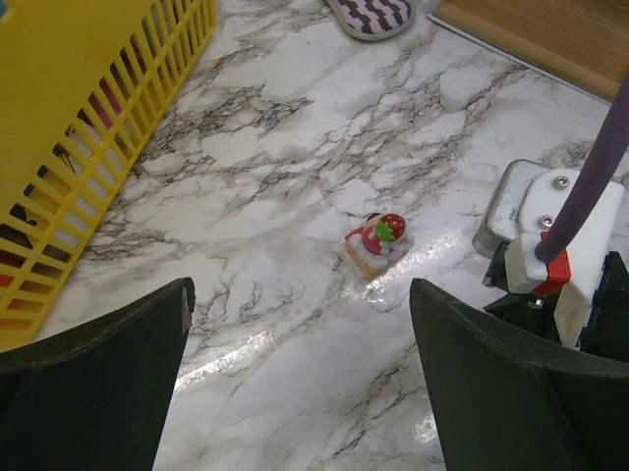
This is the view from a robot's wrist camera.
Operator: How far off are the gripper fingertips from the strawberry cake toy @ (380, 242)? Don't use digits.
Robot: sixteen centimetres
